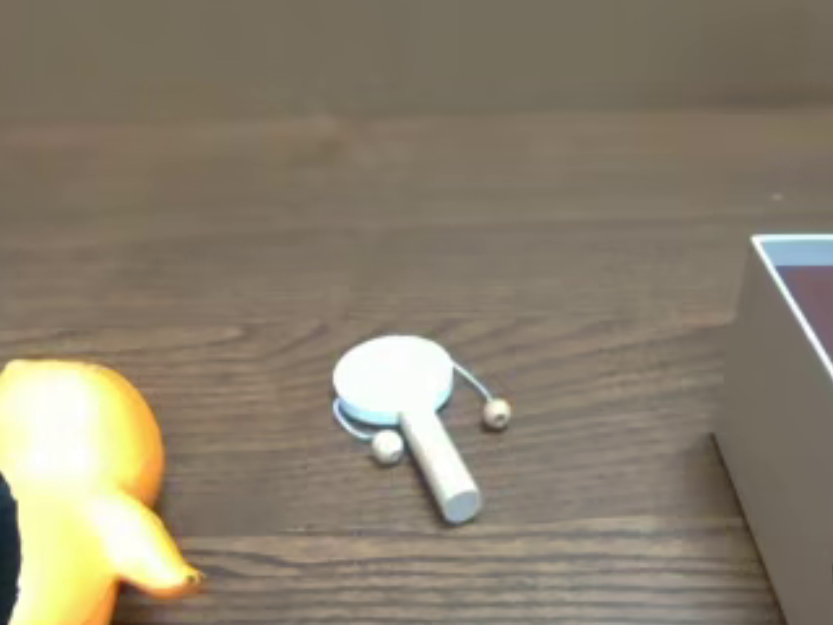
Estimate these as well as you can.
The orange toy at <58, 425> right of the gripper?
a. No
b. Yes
a.
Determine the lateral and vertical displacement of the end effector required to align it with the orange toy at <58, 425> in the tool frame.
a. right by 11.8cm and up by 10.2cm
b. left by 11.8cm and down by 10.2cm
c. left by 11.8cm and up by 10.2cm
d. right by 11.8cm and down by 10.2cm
b.
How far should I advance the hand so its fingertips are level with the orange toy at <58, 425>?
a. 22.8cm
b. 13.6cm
b.
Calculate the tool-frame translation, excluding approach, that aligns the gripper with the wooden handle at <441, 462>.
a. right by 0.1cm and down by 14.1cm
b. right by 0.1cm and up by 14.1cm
a.
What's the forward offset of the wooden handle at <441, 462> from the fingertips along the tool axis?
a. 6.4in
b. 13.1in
a.
